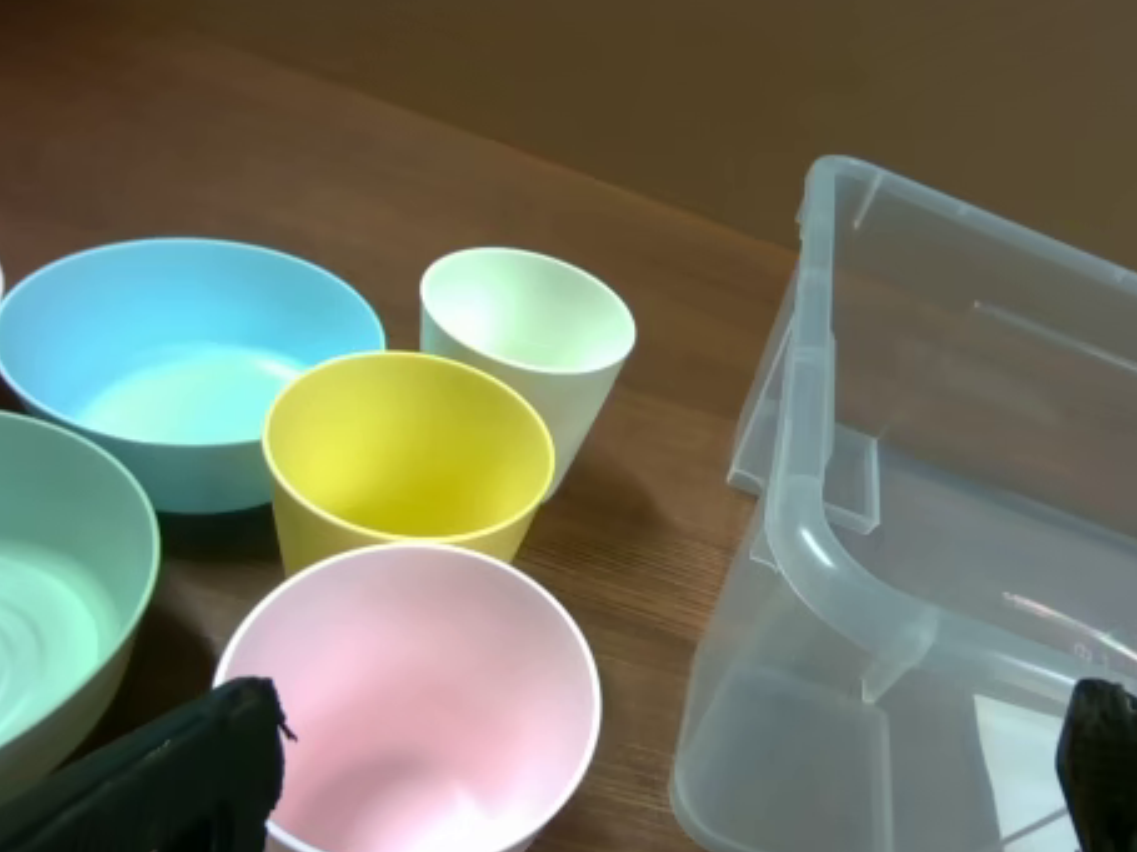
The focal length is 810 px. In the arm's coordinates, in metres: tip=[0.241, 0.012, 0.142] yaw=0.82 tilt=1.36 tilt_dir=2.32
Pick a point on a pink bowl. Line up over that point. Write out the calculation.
Pink bowl: pixel (421, 653)
Going straight down, the gripper lands: below the image
Gap right in the image ≈ -0.034 m
Gap up in the image ≈ 0.073 m
Image right, in the arm's axes = (cos(yaw), sin(yaw)) = (cos(0.82), sin(0.82)) = (0.682, 0.731)
Image up, in the arm's axes = (-sin(yaw), cos(yaw)) = (-0.731, 0.682)
Move = gap right × image right + gap up × image up = -0.034 × (0.682, 0.731) + 0.073 × (-0.731, 0.682) = (-0.077, 0.025) m
Goal = tip + move = (0.241, 0.012) + (-0.077, 0.025) = (0.164, 0.037) m
Length of the move = √((-0.077)² + 0.025²) = 0.081 m
Lined up already (within 0.02 m)? 0.081 ≥ 0.02, so no
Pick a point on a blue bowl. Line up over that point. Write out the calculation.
Blue bowl: pixel (161, 331)
Going straight down, the gripper lands: below the image
Gap right in the image ≈ -0.167 m
Gap up in the image ≈ 0.218 m
Image right, in the arm's axes = (cos(yaw), sin(yaw)) = (cos(0.82), sin(0.82)) = (0.682, 0.731)
Image up, in the arm's axes = (-sin(yaw), cos(yaw)) = (-0.731, 0.682)
Move = gap right × image right + gap up × image up = -0.167 × (0.682, 0.731) + 0.218 × (-0.731, 0.682) = (-0.273, 0.027) m
Goal = tip + move = (0.241, 0.012) + (-0.273, 0.027) = (-0.032, 0.039) m
Length of the move = √((-0.273)² + 0.027²) = 0.274 m
Lined up already (within 0.02 m)? 0.274 ≥ 0.02, so no
